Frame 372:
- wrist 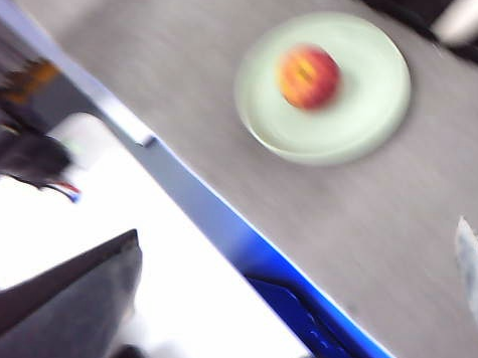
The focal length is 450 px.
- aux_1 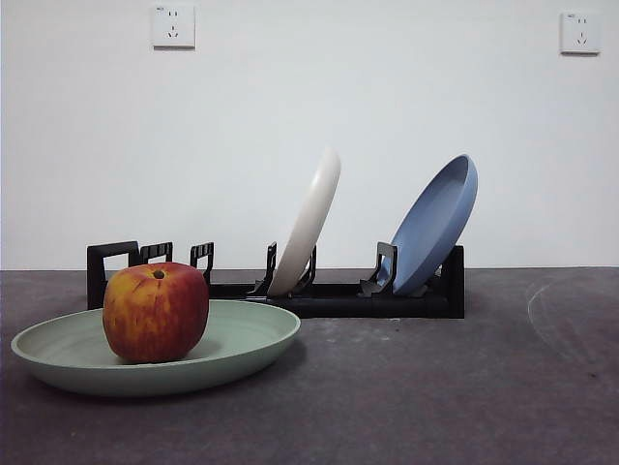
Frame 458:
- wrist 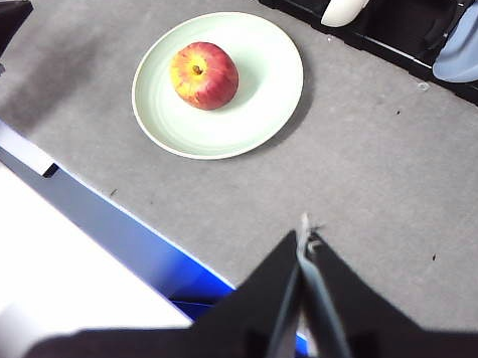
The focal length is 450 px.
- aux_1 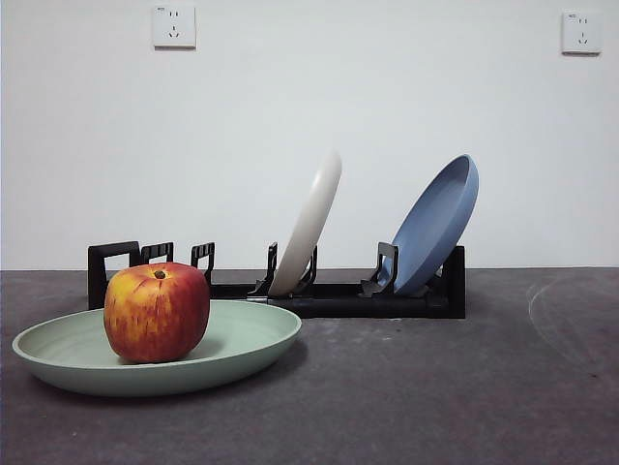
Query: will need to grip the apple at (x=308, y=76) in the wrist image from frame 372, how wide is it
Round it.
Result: 7 cm
